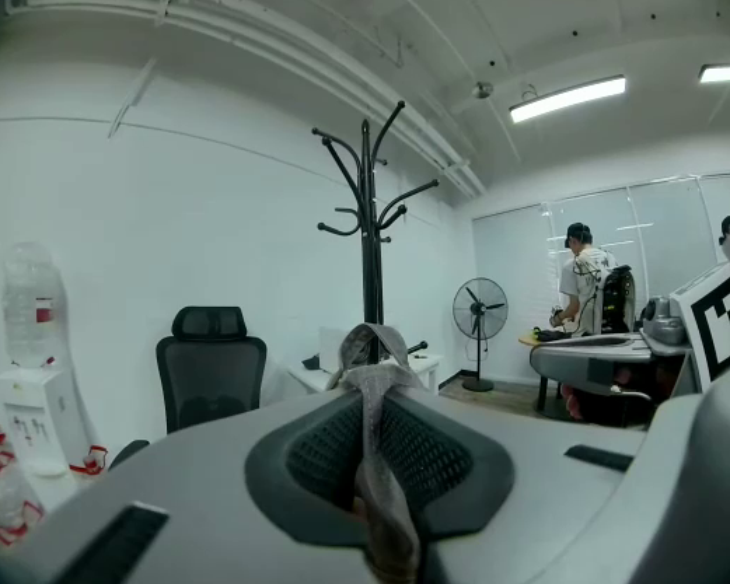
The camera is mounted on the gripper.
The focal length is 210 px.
**Question:** From this vantage point, how far off is the spot at pixel (266, 130), in m?
**Answer:** Around 1.26 meters.

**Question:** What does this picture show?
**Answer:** A wide-angle view of a white-walled room with a grey strip of fabric held over a grey device in front, a coat stand, an office chair, a fan, a water dispenser and someone standing at the back.

**Question:** Distance of the spot at pixel (331, 290) from the lens, in m?
**Answer:** Around 1.59 meters.

**Question:** Report the depth value at the coat stand seen at (370, 231). (Unit: m)
**Answer:** Around 0.55 meters.

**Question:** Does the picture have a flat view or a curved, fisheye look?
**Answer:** Curved, fisheye look

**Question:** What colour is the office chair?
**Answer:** Black

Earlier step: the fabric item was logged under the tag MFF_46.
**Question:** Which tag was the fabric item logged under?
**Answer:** The fabric item was logged under the tag MFF_46.

